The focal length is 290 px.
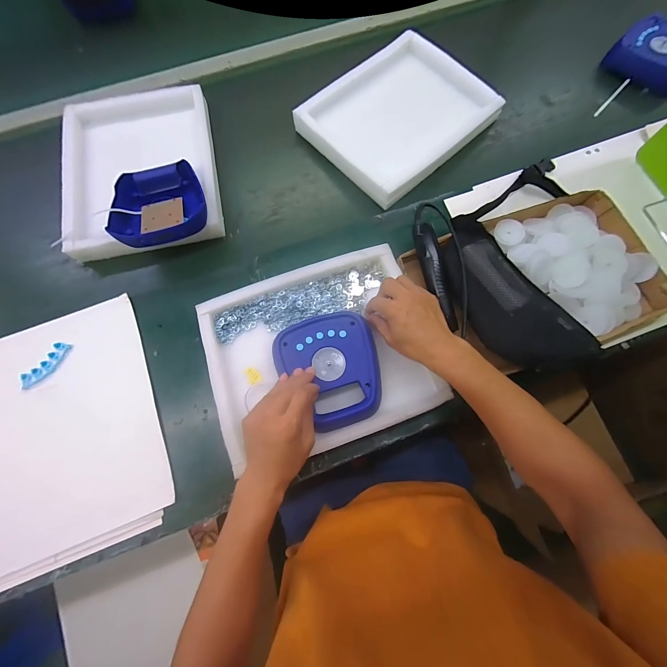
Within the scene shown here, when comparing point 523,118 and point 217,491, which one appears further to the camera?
point 523,118

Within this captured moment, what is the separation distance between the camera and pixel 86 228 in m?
0.567

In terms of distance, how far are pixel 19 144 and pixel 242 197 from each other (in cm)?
61.0

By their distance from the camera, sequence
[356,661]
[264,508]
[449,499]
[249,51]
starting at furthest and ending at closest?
[249,51] > [449,499] > [264,508] > [356,661]

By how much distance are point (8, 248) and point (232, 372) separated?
65.7cm

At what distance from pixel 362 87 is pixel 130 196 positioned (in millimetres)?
511

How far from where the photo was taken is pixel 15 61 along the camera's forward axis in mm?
752

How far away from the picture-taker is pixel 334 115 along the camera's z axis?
0.607 metres

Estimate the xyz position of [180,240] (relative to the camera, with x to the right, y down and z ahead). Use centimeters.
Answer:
(-27.9, -16.9, 53.5)

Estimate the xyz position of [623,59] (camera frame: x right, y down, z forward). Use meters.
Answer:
(0.644, -0.609, 0.653)

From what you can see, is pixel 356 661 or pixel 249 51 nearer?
pixel 356 661

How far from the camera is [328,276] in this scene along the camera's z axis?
0.528 meters

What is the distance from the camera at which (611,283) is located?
499mm

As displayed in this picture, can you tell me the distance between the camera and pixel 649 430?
3.250 ft

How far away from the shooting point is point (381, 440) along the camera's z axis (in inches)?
18.65

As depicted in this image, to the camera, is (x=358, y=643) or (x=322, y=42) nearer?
(x=358, y=643)

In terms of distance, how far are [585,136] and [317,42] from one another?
0.657m

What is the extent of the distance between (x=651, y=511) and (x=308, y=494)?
130.9 centimetres

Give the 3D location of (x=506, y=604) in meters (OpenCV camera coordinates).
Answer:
(0.173, 0.270, 0.293)

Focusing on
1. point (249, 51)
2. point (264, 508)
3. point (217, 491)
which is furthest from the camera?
point (249, 51)

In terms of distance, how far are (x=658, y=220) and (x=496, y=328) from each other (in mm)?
414

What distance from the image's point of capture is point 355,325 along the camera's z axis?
0.471 m

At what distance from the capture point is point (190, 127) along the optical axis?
61.7 cm
